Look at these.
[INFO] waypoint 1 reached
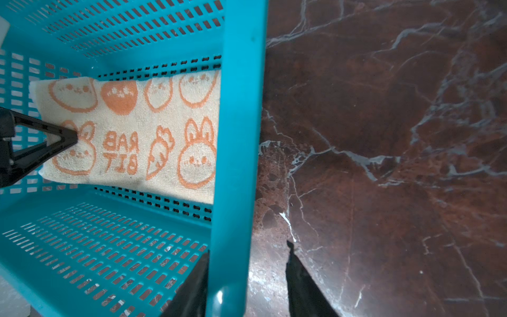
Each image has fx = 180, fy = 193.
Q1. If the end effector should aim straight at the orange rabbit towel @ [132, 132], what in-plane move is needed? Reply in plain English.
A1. About 5.3 inches to the left and 0.7 inches up.

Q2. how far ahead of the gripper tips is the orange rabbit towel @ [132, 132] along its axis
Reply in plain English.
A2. 5.6 inches ahead.

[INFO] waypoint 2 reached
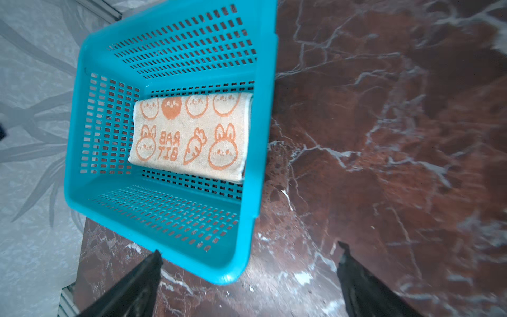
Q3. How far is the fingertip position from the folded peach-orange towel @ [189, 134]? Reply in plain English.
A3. About 9.6 inches from the folded peach-orange towel @ [189, 134].

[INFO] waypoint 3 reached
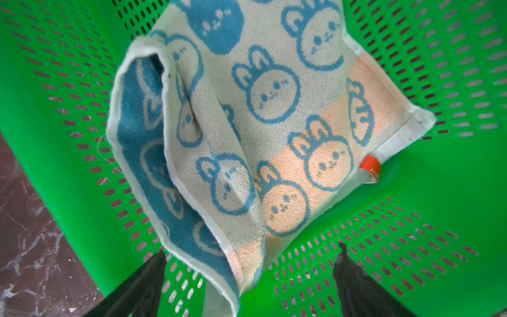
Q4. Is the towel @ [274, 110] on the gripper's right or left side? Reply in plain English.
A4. Right.

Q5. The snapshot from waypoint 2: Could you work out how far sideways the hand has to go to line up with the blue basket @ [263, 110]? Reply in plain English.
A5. Approximately 0.6 inches to the right.

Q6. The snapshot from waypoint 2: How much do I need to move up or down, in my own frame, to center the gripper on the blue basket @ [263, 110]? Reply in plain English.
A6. A correction of 2.2 inches up.

